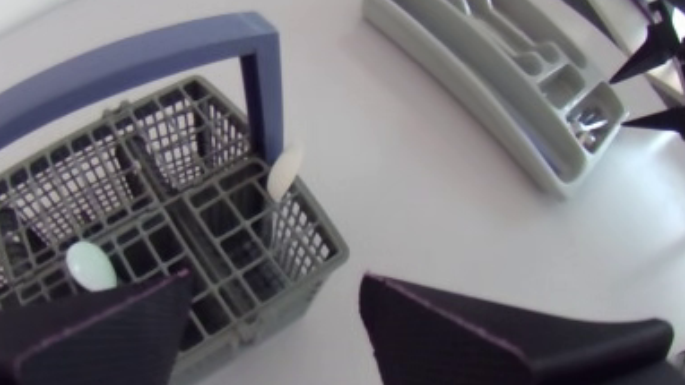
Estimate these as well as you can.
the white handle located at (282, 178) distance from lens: 19.2 centimetres.
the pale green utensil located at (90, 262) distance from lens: 14.0 centimetres.
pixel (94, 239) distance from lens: 16.7 centimetres.
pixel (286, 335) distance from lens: 28.2 centimetres.
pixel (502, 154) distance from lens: 42.2 centimetres.
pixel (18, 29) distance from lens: 37.9 centimetres.
